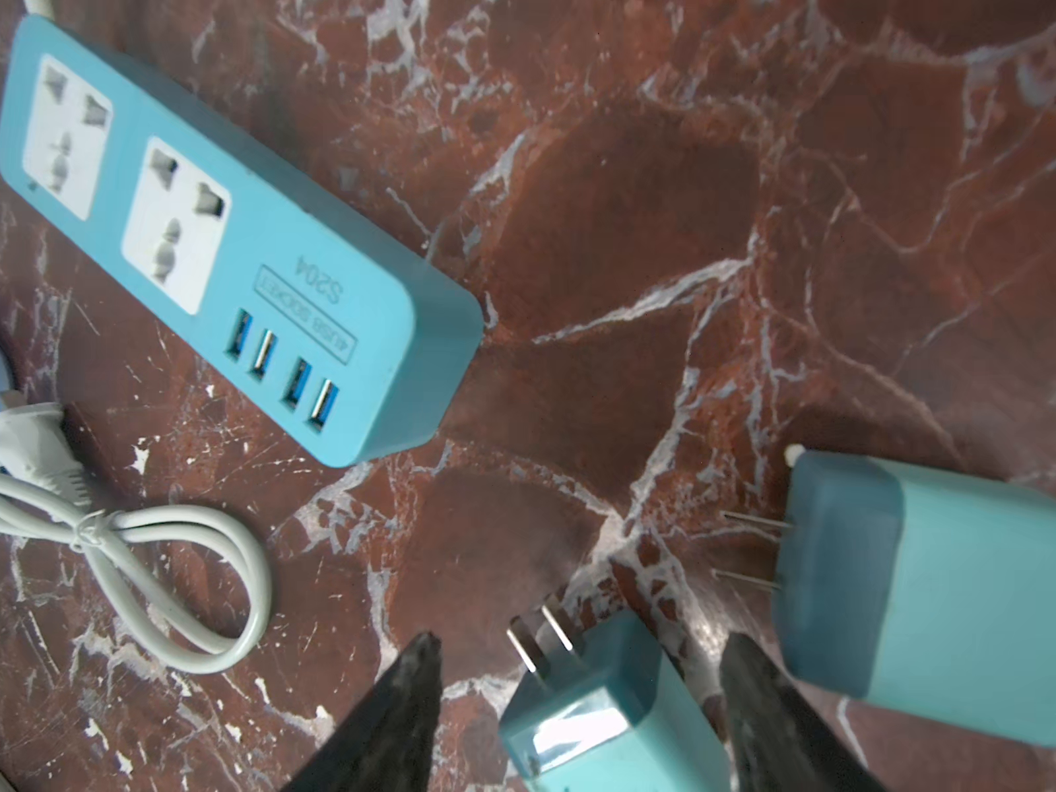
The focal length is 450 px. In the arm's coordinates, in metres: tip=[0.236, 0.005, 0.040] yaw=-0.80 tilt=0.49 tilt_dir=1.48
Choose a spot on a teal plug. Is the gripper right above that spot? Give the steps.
Teal plug: at (602, 724)
Going straight down, the gripper lands at: (609, 578)
Error right in the image ≈ 0.008 m
Error up in the image ≈ -0.012 m
Image right, in the arm's axes = (cos(yaw), sin(yaw)) = (cos(-0.80), sin(-0.80)) = (0.697, -0.717)
Image up, in the arm's axes = (-sin(yaw), cos(yaw)) = (0.717, 0.697)
Move = error right × image right + error up × image up = 0.008 × (0.697, -0.717) + (-0.012) × (0.717, 0.697) = (-0.003, -0.014) m
Goal = tip + move = (0.236, 0.005) + (-0.003, -0.014) = (0.233, -0.009) m
Length of the move = √((-0.003)² + (-0.014)²) = 0.014 m
Lined up (within 0.02 m)? 0.014 < 0.02, so yes
